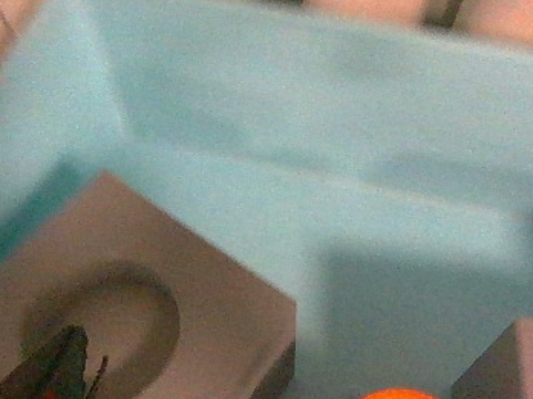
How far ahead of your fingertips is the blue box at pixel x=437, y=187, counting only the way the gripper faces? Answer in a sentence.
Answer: Along the gripper's pointing direction, the blue box at pixel x=437, y=187 lies ahead of the fingertips by 19.2 centimeters.
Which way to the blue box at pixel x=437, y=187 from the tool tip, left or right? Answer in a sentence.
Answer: To reach the blue box at pixel x=437, y=187, the hand has to go right.
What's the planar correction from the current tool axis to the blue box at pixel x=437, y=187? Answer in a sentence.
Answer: Aligning the claw with the blue box at pixel x=437, y=187 in gripper coordinates takes 8.1 centimeters right and 8.1 centimeters down.
